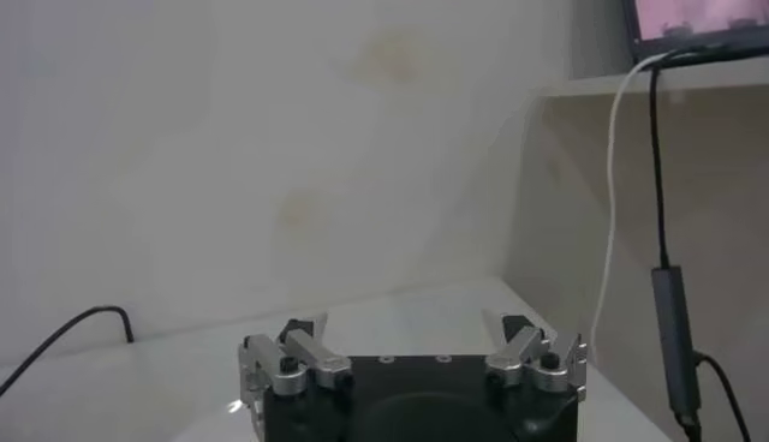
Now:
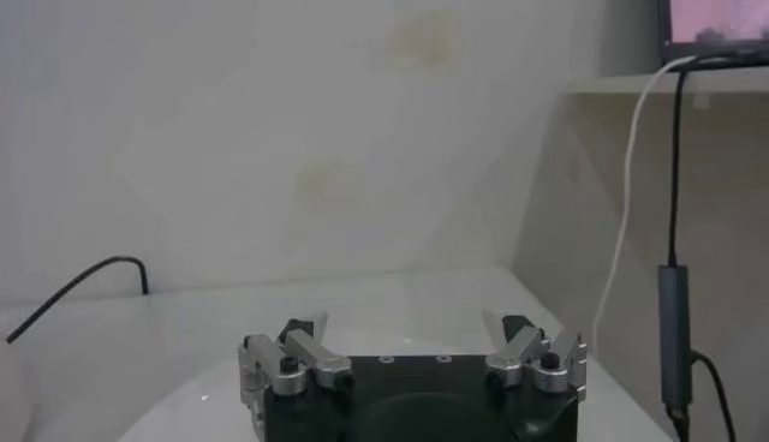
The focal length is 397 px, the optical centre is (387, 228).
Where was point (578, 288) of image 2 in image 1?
[574, 293]
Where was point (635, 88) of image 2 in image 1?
[609, 89]
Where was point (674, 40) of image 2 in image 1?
[643, 37]
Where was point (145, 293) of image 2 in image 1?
[130, 342]
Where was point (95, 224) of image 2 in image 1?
[71, 273]
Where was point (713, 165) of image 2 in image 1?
[694, 157]
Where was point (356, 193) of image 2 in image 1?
[339, 218]
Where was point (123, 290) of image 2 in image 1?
[106, 340]
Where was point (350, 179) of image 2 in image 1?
[332, 203]
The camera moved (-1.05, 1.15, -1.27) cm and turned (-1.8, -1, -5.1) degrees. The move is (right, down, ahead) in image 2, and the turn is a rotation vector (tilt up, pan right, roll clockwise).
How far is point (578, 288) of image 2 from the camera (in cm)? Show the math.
In image 1: (574, 293)
Lens distortion: small
Without the rotation = (574, 293) rotated by (1.8, 1, 5.1) degrees = (575, 297)
Parallax in y = 297 - 288 = 9 px, too small to triangulate
Estimated depth ≈ 63.8 cm
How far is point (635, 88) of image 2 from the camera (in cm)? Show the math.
In image 1: (609, 89)
Lens distortion: small
Without the rotation = (609, 89) rotated by (1.8, 1, 5.1) degrees = (633, 94)
Parallax in y = 94 - 88 = 6 px, too small to triangulate
Estimated depth ≈ 41.4 cm
